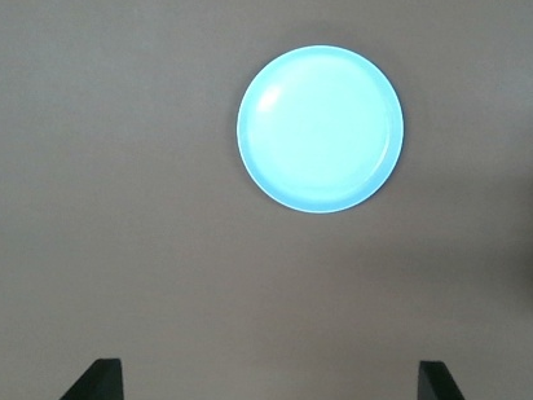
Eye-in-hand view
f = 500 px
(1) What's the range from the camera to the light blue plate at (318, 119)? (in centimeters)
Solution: 57.4
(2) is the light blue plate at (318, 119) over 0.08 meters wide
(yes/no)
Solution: yes
